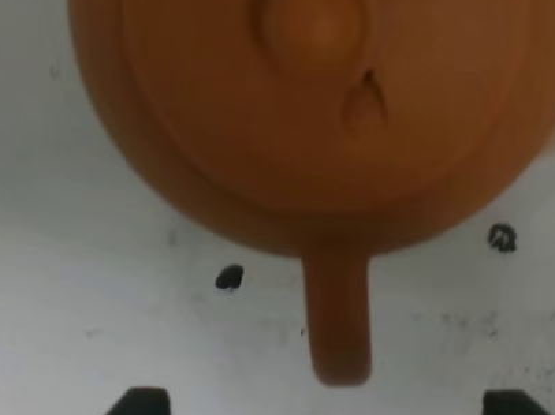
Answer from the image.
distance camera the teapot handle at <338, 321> Looks like 141 mm.
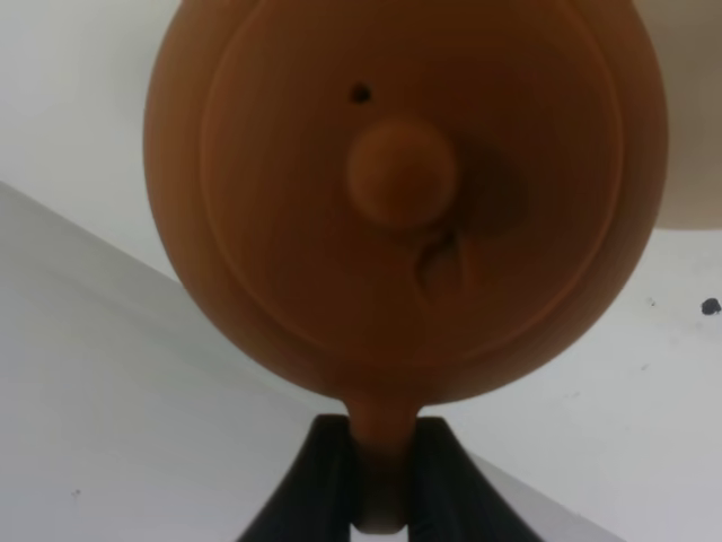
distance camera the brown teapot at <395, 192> Looks like 85 mm.
